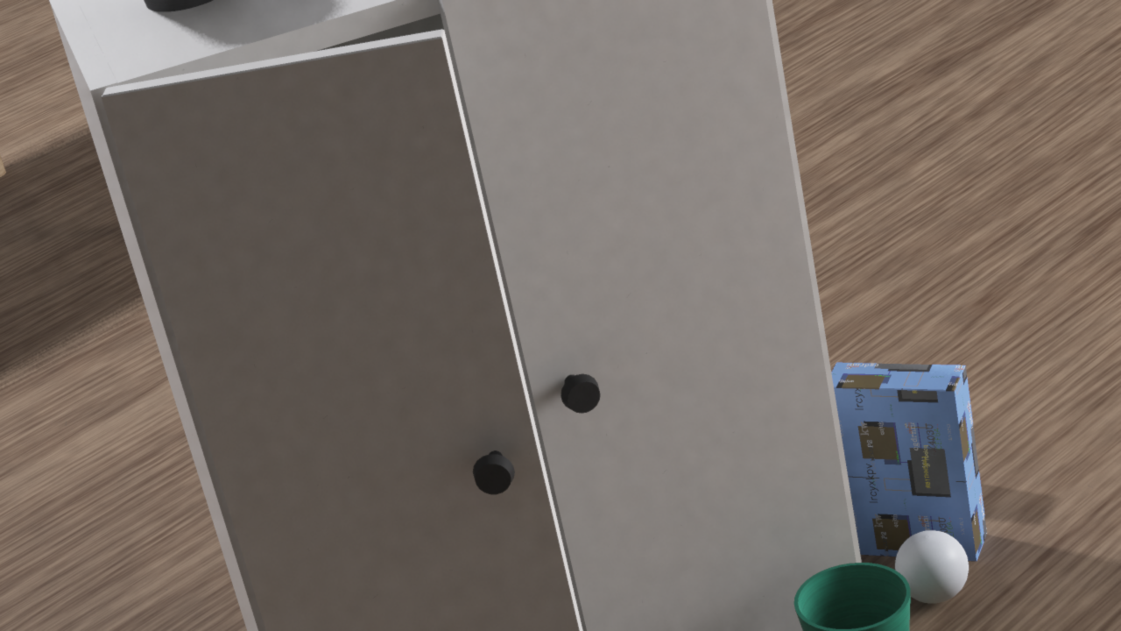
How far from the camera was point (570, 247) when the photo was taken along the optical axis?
5.079 ft

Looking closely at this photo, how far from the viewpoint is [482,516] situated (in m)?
1.54

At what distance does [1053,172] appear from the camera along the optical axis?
2.41 m

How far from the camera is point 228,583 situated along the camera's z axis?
2.01m

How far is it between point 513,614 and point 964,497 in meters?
0.42

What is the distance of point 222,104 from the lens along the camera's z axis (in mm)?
1404

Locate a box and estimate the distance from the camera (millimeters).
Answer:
(909, 454), 1789 millimeters

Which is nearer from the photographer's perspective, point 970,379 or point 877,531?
point 877,531

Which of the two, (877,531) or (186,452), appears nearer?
(877,531)

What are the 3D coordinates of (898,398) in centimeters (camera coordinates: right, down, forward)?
(26.3, 6.4, 176.7)

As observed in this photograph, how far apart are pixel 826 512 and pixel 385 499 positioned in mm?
360

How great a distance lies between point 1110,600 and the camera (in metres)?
1.74

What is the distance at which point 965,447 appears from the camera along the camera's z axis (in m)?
1.78

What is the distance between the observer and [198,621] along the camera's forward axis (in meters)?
1.96

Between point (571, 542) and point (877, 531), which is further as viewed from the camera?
point (877, 531)

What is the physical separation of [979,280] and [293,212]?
0.98m

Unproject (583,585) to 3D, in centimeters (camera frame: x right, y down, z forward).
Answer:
(1.7, 19.7, 166.0)

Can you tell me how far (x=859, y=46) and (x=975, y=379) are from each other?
84.8 centimetres
